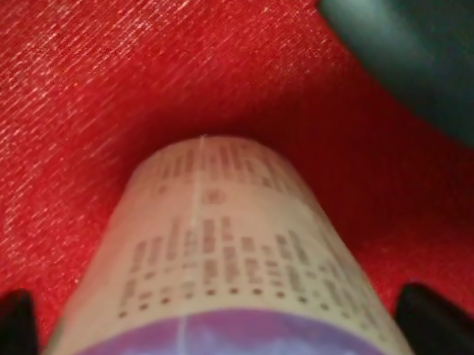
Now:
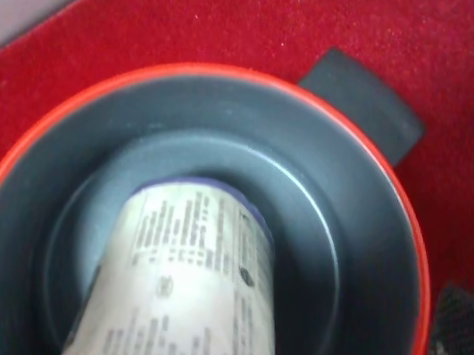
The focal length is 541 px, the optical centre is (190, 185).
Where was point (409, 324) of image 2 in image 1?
out of view
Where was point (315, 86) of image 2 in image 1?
out of view
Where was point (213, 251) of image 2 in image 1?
moved
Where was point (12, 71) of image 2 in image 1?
out of view
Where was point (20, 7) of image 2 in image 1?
out of view
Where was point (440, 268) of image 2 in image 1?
out of view
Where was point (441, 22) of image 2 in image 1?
out of view
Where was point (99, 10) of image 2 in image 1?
out of view
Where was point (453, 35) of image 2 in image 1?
out of view
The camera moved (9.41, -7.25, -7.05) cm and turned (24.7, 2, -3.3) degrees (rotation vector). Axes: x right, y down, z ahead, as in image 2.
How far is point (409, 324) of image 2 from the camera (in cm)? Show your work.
In image 1: out of view, so can't triangulate
Estimated depth ≈ 17.0 cm
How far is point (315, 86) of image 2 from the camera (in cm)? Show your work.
In image 1: out of view, so can't triangulate
Estimated depth ≈ 18.2 cm
